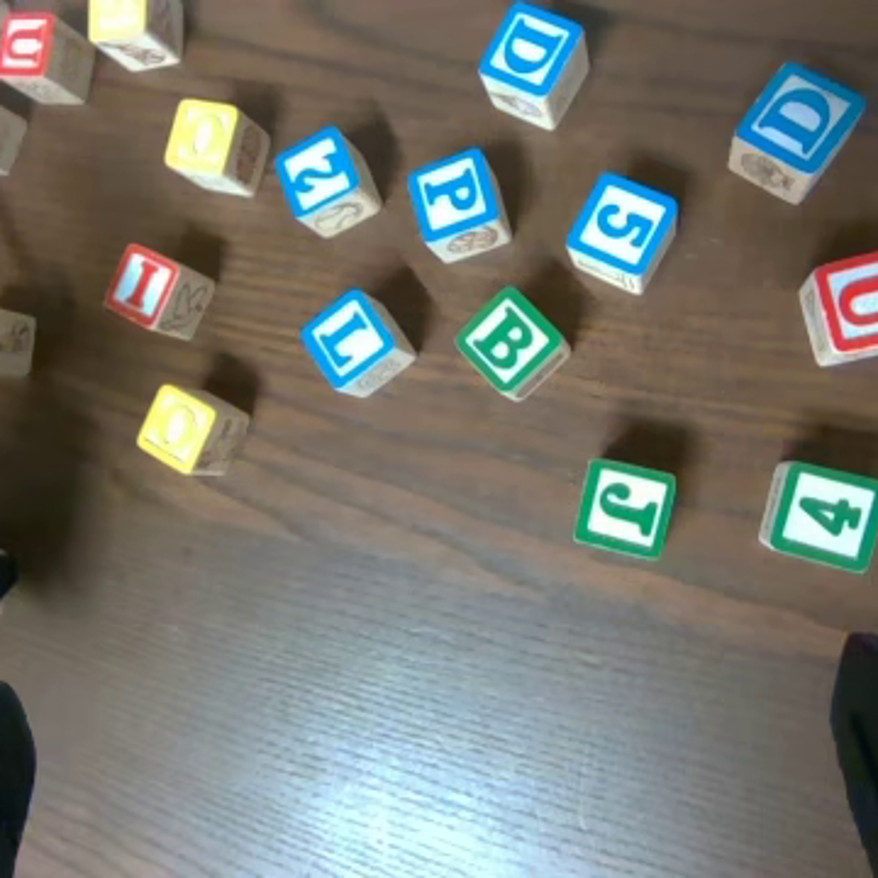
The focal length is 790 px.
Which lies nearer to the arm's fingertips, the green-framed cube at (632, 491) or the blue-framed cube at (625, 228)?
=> The green-framed cube.
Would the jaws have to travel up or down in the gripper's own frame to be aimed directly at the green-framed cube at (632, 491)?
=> Down.
